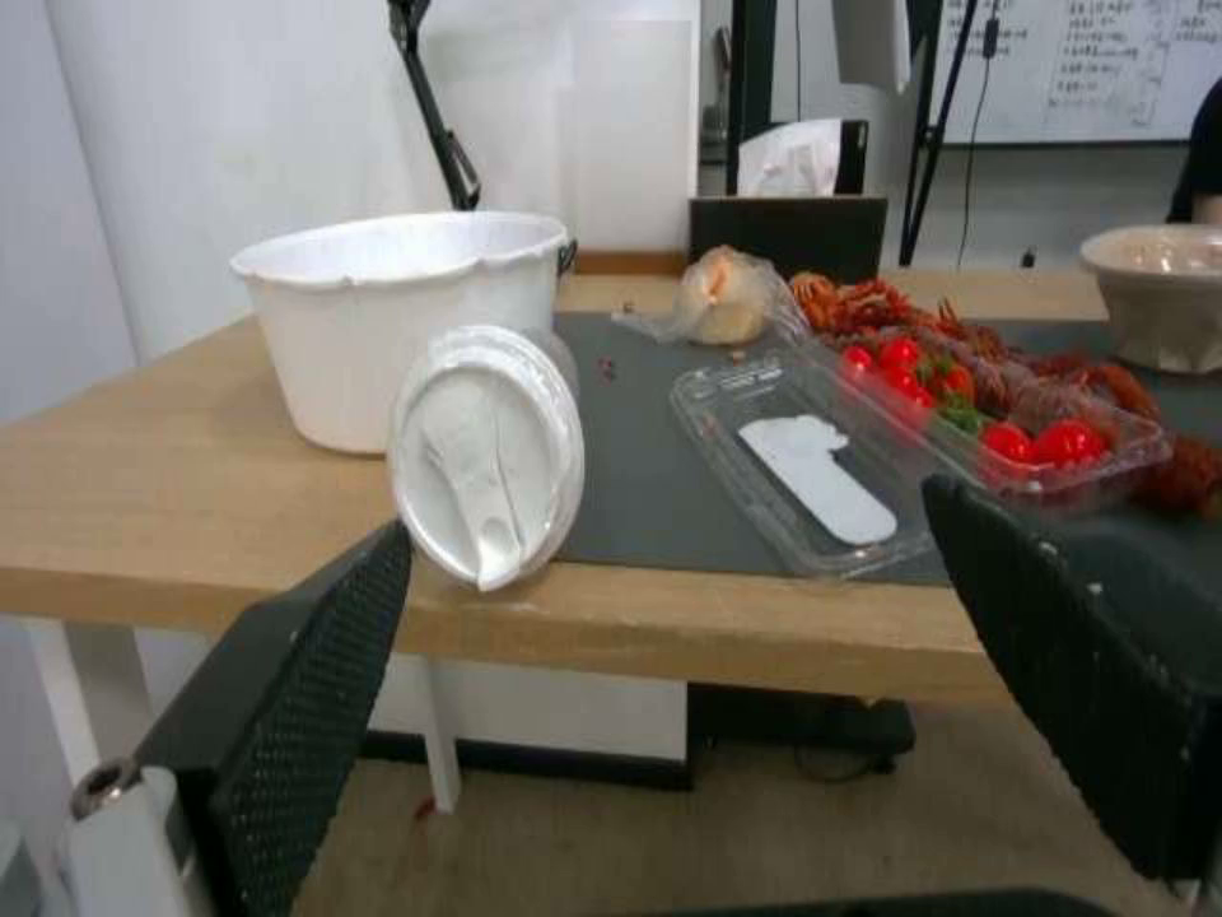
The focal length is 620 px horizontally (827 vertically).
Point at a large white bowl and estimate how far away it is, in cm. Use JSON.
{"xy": [350, 297], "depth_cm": 35.1}
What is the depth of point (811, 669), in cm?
25.7
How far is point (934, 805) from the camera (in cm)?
112.8
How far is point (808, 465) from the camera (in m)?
0.359
